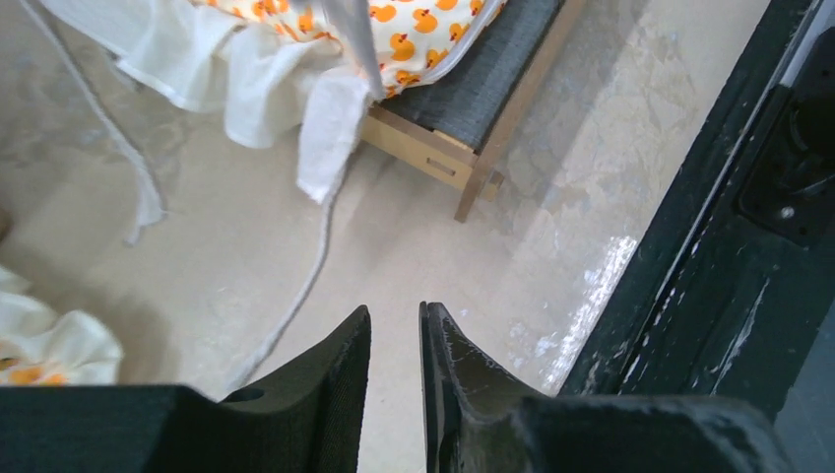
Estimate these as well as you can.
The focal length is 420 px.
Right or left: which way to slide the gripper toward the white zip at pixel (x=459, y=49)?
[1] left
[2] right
[2] right
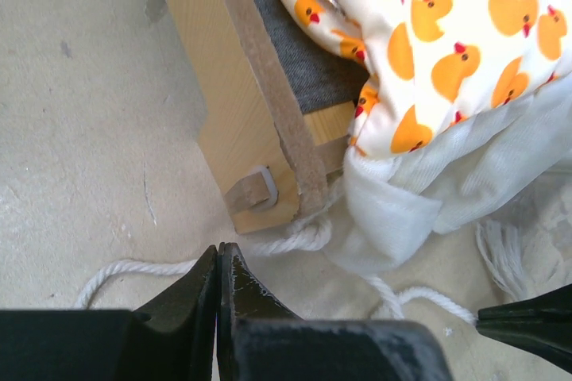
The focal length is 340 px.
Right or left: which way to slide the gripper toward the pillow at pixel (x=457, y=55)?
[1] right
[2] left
[1] right
